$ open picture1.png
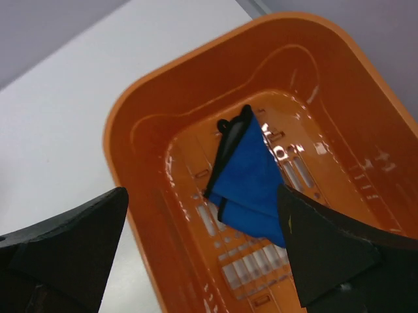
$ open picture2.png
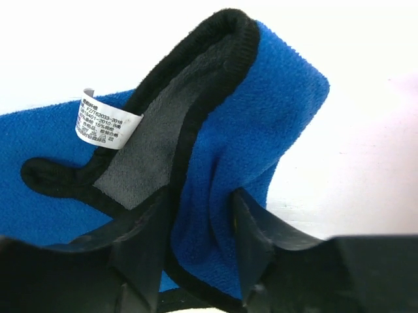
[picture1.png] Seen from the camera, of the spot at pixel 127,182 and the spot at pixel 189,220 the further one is the spot at pixel 189,220.
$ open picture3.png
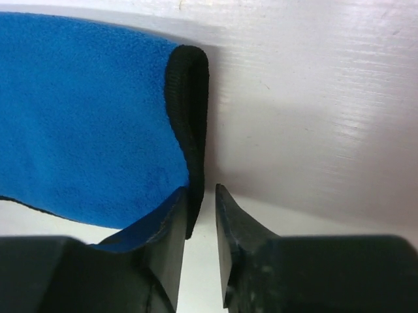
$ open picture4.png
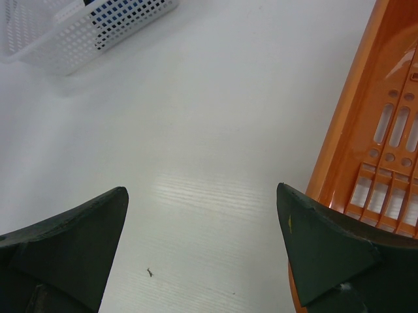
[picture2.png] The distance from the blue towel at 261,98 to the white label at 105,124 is 7 centimeters.
